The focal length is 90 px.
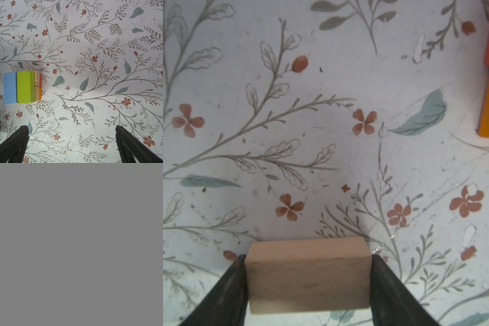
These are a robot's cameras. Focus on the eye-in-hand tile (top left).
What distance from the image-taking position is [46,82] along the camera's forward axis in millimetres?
212

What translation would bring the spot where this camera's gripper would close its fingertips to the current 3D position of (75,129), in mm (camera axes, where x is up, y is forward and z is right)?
(-47, 103, -4)

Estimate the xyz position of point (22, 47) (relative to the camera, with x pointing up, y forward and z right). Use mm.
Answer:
(84, 226, -158)

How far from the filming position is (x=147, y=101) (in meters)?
0.193

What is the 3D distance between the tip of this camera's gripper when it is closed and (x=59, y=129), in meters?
0.122

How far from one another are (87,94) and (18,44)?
21.9 centimetres

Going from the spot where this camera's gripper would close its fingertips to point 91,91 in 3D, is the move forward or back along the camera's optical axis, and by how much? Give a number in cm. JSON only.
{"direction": "forward", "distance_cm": 10.8}

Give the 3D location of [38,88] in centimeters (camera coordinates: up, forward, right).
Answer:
(-1.4, 19.5, -9.6)

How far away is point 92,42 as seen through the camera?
21.3 centimetres

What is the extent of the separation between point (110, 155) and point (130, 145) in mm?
145

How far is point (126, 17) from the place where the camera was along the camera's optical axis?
213 mm

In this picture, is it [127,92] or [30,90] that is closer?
[30,90]

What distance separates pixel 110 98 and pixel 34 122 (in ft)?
0.585

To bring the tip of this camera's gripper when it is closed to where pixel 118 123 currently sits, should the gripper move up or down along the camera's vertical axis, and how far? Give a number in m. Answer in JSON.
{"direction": "down", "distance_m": 0.029}

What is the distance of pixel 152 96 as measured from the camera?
0.194 metres

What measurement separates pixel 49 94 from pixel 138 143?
0.589 ft

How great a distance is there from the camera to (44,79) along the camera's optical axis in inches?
8.38

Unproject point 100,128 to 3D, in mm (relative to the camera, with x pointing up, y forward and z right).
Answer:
(-89, 194, 38)

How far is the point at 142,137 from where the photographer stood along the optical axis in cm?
18.8

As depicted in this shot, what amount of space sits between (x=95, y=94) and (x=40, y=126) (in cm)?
14.1

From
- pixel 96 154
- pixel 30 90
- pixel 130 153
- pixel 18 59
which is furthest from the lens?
pixel 18 59

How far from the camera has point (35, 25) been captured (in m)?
0.229

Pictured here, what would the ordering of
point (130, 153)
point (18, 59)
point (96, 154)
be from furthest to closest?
point (18, 59) > point (96, 154) > point (130, 153)

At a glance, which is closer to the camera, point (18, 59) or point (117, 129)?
point (117, 129)

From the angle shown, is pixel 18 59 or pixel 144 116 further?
pixel 18 59

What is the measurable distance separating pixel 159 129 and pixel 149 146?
36 mm

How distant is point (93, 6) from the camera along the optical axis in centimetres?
22.2
